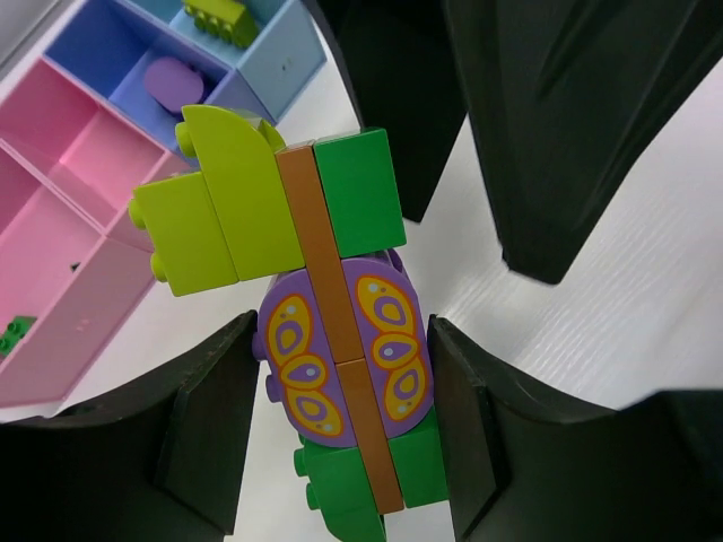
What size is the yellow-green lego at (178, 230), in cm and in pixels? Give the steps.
Physical size ≈ 3.0 cm
Opposite edges: (161, 181), (199, 290)
Size in the image = √((199 - 161)² + (290 - 181)²) = 115 px
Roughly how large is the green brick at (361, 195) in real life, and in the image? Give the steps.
Physical size ≈ 3.1 cm
Opposite edges: (348, 135), (373, 251)
Size in the image = √((373 - 348)² + (251 - 135)²) = 119 px
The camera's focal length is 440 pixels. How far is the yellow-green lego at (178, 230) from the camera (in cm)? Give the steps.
Distance from the camera = focal length × physical size / size in the image = 440 × 3.0 / 115 = 11.5 cm
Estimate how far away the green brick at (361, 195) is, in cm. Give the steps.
Distance from the camera = focal length × physical size / size in the image = 440 × 3.1 / 119 = 11.5 cm
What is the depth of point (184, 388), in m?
0.086
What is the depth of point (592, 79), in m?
0.077
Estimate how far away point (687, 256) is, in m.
0.298
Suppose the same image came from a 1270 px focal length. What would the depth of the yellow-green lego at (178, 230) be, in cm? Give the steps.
Distance from the camera = focal length × physical size / size in the image = 1270 × 3.0 / 115 = 33.1 cm
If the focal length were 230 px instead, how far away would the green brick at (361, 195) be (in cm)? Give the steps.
Distance from the camera = focal length × physical size / size in the image = 230 × 3.1 / 119 = 6.0 cm
